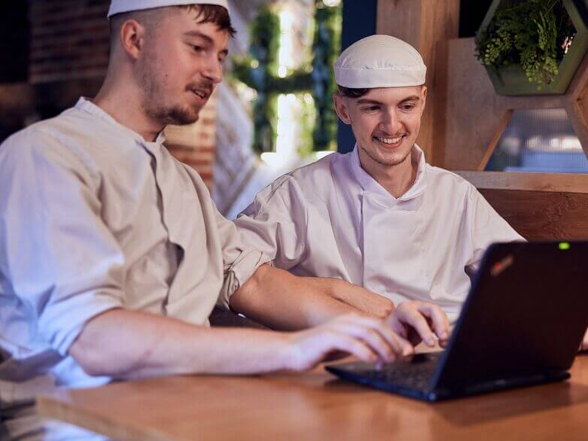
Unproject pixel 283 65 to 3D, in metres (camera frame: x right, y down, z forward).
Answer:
(-0.07, -0.98, 5.56)

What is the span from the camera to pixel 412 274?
2232mm

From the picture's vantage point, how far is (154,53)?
157cm

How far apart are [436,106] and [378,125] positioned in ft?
1.64

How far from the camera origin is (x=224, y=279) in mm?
1801

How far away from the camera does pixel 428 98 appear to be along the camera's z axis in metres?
2.65

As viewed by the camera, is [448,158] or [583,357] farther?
[448,158]

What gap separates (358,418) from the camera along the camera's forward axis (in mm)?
1105

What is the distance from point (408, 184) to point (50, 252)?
1.22m

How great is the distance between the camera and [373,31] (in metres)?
2.78

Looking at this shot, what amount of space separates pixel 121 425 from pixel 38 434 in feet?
1.35

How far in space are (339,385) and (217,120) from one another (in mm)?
4857

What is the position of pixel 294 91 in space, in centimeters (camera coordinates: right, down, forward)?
(0, -80, 545)

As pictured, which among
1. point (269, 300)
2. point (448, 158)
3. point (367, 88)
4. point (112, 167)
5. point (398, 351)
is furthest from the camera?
point (448, 158)

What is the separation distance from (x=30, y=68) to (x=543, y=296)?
20.9ft

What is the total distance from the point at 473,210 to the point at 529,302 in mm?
1096

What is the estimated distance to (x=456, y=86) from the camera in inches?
103

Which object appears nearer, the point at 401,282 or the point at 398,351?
the point at 398,351

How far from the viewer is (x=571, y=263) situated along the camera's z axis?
4.05ft

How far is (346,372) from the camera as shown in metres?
1.30

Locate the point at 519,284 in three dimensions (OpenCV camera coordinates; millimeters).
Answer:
(299, 85, 1165)

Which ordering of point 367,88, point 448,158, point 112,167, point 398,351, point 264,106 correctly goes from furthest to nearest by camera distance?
point 264,106 → point 448,158 → point 367,88 → point 112,167 → point 398,351

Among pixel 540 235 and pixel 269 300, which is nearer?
pixel 269 300
